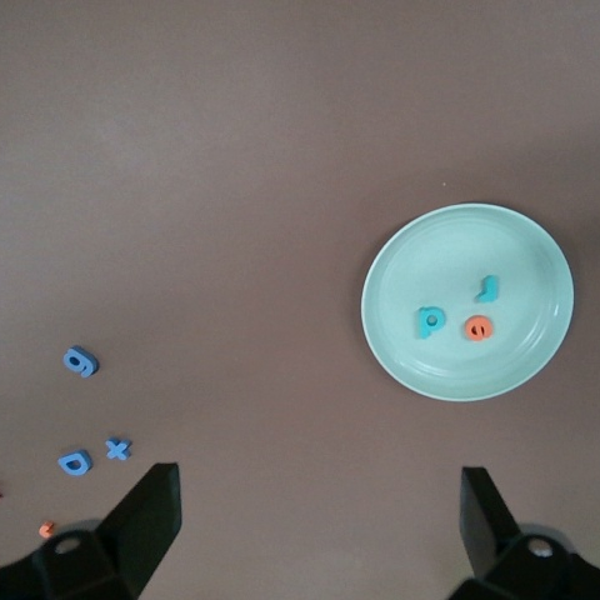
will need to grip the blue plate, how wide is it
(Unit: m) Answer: 0.197
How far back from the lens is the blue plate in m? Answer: 0.461
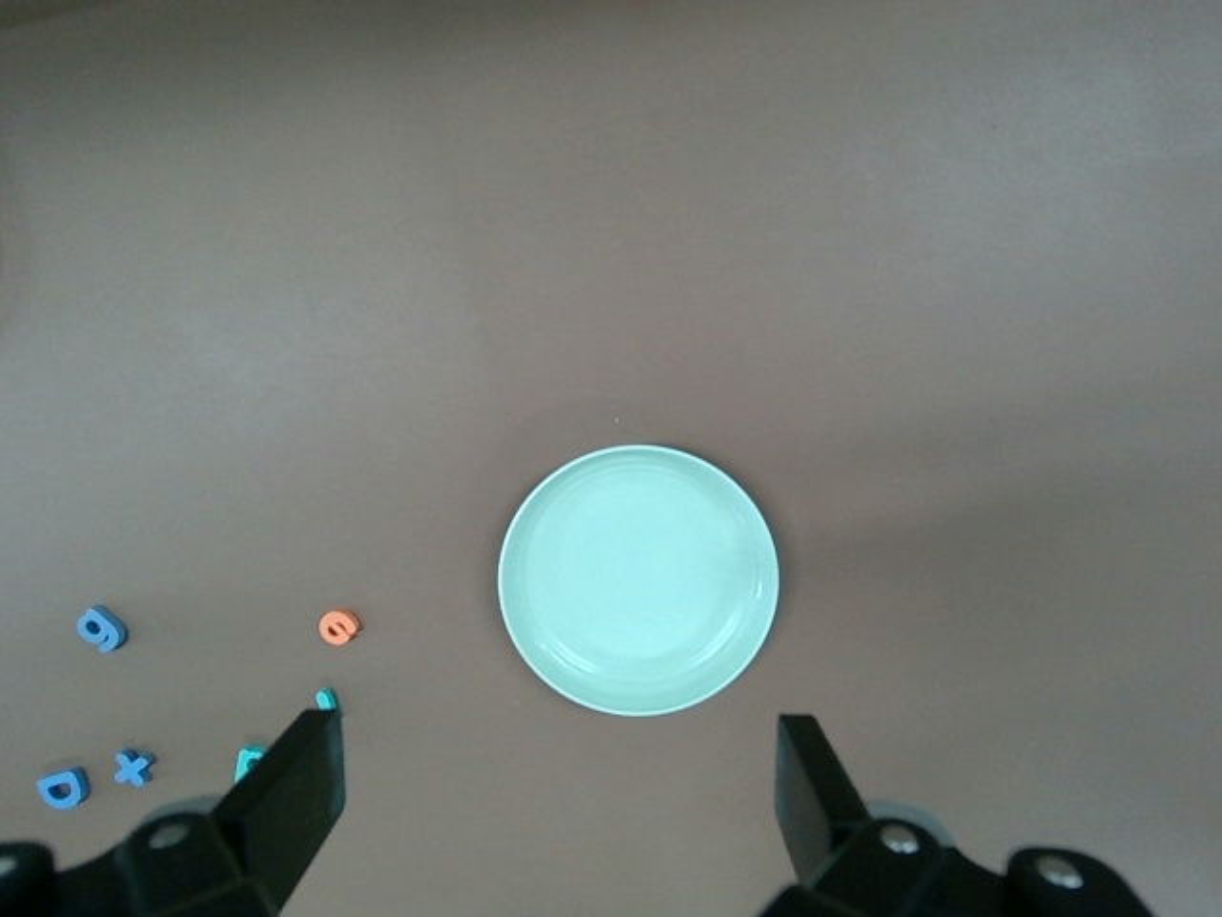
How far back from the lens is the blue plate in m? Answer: 0.544
